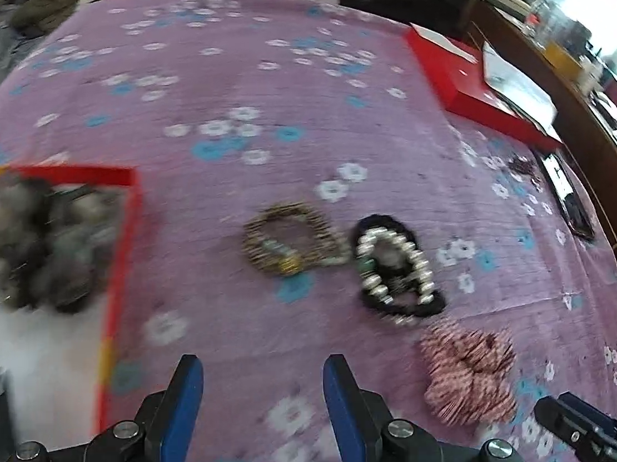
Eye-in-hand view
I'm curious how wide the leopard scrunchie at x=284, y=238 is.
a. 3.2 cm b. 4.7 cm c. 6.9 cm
c
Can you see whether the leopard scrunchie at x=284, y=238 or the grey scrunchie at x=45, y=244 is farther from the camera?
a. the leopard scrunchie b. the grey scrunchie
a
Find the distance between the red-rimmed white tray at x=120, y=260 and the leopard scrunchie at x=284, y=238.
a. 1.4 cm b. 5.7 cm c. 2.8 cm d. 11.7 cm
d
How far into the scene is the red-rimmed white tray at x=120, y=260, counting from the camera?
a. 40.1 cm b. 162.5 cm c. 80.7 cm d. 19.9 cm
d
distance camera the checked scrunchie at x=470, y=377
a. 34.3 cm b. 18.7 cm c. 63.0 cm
b
